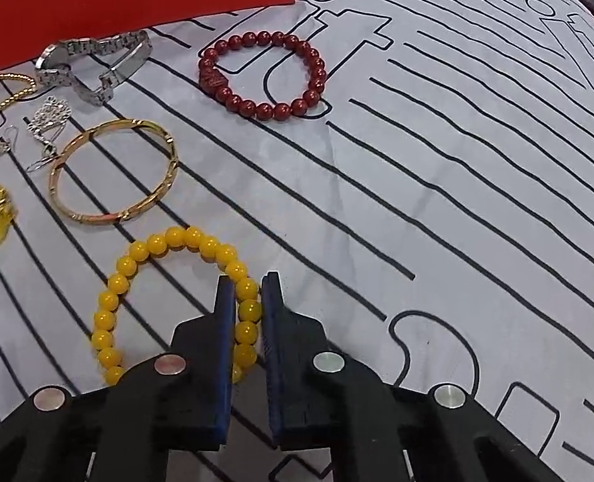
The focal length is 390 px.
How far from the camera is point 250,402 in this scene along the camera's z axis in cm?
11.7

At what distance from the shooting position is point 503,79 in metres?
0.178

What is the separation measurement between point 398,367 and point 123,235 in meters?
0.113

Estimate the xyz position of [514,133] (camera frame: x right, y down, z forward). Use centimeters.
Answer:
(10.6, -4.7, 16.2)

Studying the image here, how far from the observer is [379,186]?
0.152 meters

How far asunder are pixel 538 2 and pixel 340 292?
27.7 cm

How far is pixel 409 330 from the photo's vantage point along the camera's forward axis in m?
0.128

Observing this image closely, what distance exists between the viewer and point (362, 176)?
15.4cm

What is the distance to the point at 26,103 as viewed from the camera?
175mm

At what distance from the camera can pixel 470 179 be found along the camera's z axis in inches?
5.99

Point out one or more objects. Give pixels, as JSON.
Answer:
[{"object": "yellow bead bracelet", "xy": [147, 251]}]

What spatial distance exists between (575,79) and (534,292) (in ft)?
0.489

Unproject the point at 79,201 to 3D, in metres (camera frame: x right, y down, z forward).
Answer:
(-0.094, -0.015, 0.150)

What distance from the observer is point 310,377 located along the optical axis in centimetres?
7.5

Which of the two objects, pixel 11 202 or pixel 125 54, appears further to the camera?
pixel 125 54

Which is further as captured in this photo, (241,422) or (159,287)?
(159,287)

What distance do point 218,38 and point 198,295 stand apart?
14.1cm

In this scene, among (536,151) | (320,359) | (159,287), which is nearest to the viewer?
(320,359)
